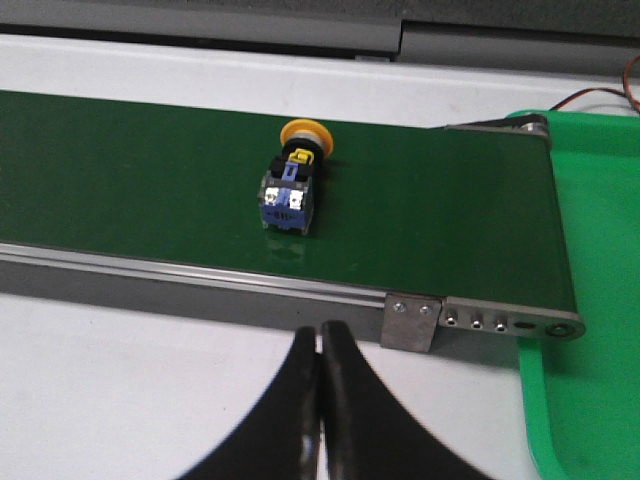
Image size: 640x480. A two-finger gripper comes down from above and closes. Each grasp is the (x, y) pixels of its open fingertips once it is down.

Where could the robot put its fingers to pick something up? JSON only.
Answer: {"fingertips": [[261, 177], [333, 189]]}

